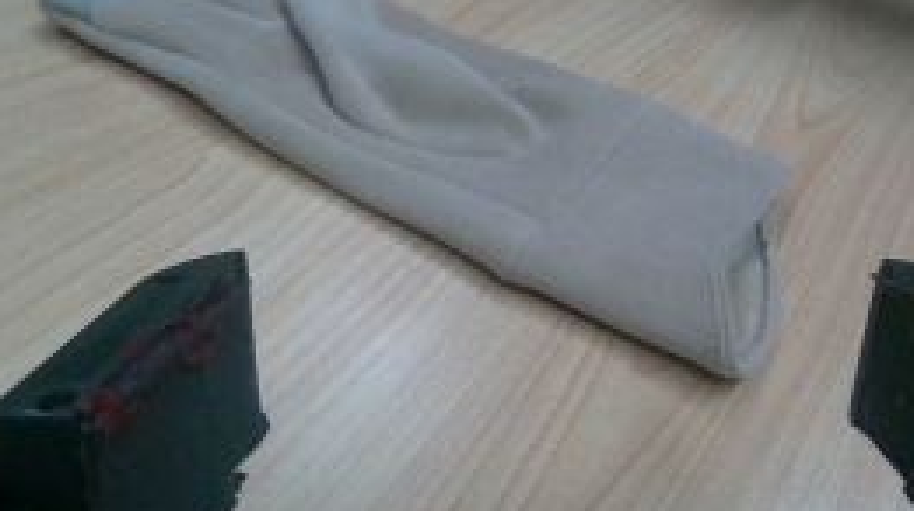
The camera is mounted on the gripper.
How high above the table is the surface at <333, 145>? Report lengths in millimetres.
0mm
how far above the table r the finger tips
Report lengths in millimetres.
51mm
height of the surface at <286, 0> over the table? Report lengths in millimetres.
15mm
